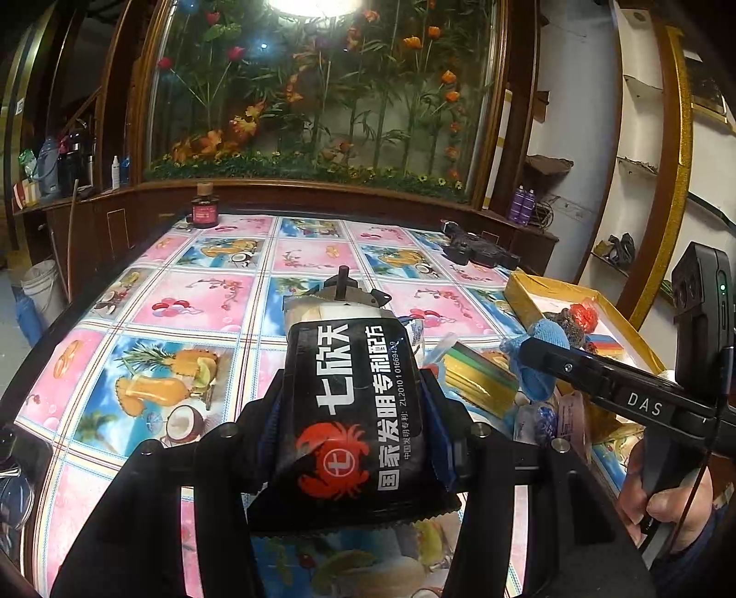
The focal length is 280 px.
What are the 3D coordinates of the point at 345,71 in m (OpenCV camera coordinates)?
(-0.035, -1.073, 1.005)

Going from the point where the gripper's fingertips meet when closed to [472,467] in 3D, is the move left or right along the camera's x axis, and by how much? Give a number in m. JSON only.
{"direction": "right", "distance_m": 0.033}

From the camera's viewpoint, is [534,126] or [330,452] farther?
[534,126]

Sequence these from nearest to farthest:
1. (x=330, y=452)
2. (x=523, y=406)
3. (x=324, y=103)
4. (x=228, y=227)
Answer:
(x=330, y=452) < (x=523, y=406) < (x=228, y=227) < (x=324, y=103)

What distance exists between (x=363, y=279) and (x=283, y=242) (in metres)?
0.179

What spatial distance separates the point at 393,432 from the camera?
0.085 metres

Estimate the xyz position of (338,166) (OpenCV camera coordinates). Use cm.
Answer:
(-7.1, -65.2, 125.9)

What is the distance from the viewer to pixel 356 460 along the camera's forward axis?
0.079 m

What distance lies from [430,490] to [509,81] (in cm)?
201.8

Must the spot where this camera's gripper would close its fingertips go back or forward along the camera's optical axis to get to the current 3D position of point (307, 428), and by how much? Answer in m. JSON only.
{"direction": "back", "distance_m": 0.046}

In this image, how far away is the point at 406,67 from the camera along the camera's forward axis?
1034 mm

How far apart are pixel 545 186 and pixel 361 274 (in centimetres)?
172.4

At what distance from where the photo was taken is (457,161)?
135.2 centimetres

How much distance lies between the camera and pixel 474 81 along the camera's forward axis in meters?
1.103

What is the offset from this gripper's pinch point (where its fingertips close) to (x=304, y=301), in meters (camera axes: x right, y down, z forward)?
(-0.026, -0.035, 0.024)

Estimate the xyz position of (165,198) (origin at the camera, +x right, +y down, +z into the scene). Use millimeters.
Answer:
(-874, -483, 1055)

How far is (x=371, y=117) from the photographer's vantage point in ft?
3.853

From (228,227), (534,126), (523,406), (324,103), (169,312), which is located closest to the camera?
(523,406)

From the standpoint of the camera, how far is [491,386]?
22.6 centimetres

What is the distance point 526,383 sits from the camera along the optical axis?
0.165 meters

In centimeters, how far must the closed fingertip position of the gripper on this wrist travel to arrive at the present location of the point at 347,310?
3.2

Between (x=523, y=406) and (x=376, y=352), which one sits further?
(x=523, y=406)

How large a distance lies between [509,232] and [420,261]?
1.189m

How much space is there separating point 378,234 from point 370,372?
1.758 feet

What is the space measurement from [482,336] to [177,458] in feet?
1.094

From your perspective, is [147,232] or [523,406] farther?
[147,232]

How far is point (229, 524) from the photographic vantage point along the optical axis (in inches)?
1.67
